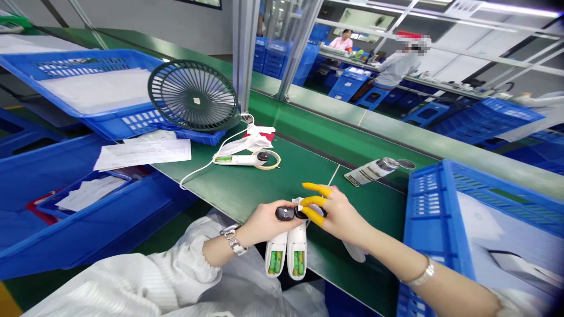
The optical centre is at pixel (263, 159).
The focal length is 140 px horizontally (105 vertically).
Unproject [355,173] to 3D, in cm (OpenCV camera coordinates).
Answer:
(25.1, 5.1, 37.8)

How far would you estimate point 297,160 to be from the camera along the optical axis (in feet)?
1.425

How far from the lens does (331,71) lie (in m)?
3.326

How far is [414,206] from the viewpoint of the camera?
372 mm

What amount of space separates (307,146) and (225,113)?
0.320 m

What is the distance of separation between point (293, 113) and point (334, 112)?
0.760 feet

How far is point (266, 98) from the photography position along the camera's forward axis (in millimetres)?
779

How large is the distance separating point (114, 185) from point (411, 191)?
1.201 meters

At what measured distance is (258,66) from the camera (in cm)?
271.0

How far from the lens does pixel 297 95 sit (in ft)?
2.798

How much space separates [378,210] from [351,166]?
0.178 meters

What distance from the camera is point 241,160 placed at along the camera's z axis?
366 millimetres

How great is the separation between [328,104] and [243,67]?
614mm

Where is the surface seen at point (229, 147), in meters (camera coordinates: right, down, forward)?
(-0.106, -0.051, 0.421)

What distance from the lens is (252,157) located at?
1.214ft

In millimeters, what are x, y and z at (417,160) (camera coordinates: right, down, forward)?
(613, 4, 550)

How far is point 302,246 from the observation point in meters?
0.253

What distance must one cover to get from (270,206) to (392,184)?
1.588ft
